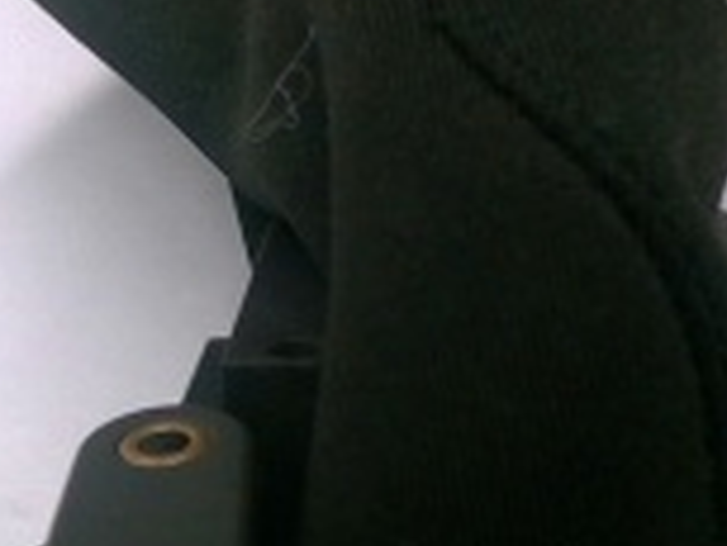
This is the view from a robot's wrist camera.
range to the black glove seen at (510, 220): 6.8 centimeters.
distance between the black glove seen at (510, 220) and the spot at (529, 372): 1.0 centimeters.
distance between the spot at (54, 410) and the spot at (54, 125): 3.9 centimeters.
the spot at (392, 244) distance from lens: 7.1 centimeters.
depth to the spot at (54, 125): 14.6 centimeters.
